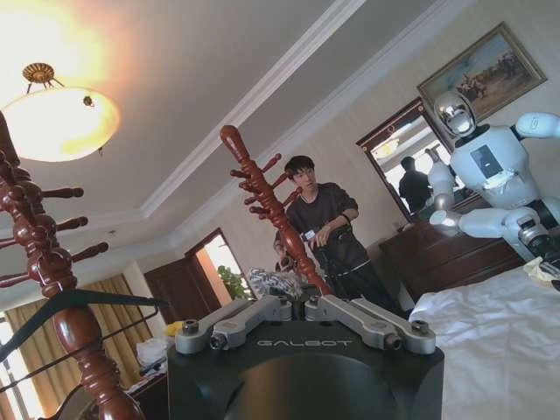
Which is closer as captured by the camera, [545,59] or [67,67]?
[67,67]

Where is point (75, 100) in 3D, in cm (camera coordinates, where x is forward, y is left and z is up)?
(163.5, 96.3, 54.3)

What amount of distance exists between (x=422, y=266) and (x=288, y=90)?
79.64 inches

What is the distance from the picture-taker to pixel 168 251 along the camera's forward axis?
5.55m

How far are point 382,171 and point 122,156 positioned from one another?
8.268 ft

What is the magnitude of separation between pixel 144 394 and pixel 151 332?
2110mm

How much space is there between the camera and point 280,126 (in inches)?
150.95

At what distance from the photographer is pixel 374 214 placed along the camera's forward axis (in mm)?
3642

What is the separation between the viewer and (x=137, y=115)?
259.8 cm

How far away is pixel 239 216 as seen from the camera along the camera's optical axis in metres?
4.80

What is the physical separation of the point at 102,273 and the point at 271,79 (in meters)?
3.62

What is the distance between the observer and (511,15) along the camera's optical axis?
282.3 cm

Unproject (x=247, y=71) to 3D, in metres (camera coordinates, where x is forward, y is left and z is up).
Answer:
(2.796, 0.236, 1.158)

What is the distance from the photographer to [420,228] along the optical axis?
3057mm

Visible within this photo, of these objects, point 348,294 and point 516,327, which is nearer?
point 516,327

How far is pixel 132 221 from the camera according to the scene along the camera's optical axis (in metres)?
4.21

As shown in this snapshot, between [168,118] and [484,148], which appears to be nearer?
[484,148]
